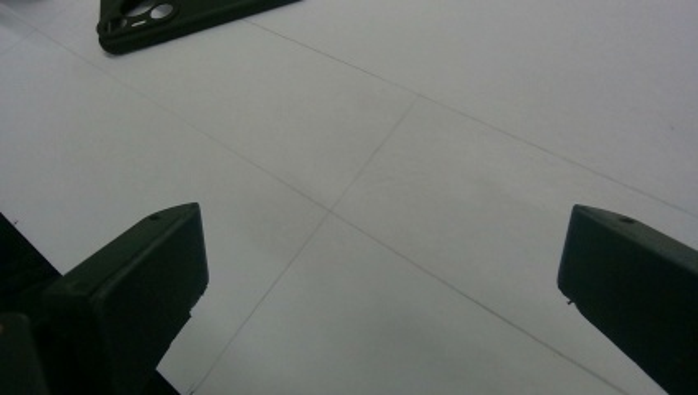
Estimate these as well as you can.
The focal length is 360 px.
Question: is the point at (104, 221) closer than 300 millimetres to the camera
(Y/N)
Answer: Y.

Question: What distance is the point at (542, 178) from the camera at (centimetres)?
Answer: 18.7 centimetres.

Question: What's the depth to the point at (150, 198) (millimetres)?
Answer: 208 millimetres.

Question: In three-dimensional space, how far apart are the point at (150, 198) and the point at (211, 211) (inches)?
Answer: 1.6 inches.

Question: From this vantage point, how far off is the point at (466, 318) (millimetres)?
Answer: 161 millimetres.

